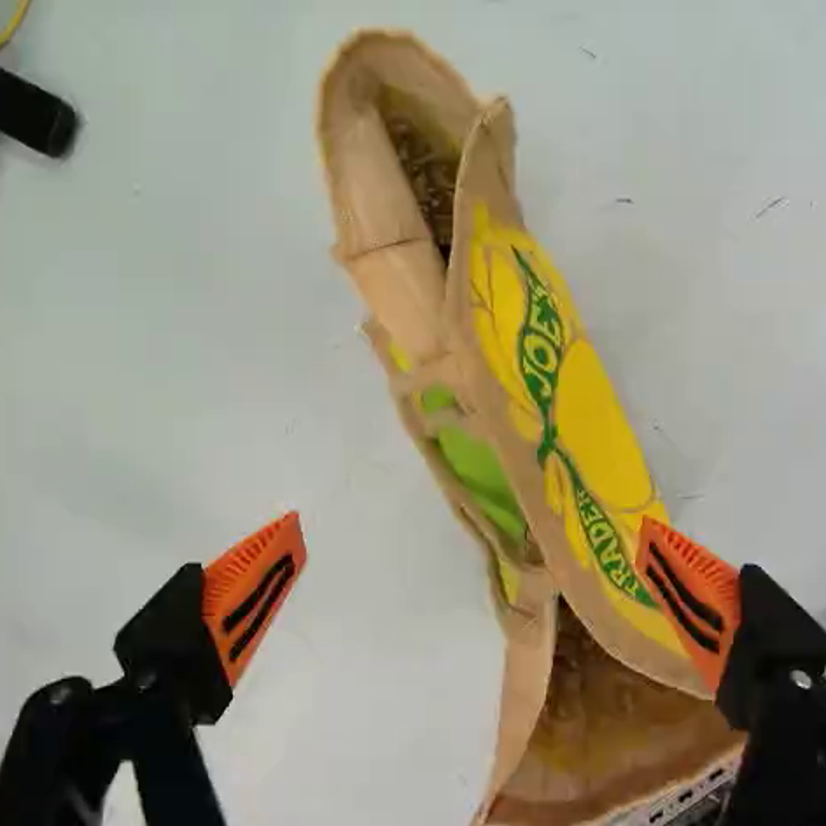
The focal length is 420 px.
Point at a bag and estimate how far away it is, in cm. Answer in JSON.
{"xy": [510, 410], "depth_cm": 25.9}
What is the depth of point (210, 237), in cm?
51.2
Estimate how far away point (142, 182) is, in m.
0.506
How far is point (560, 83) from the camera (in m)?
0.451
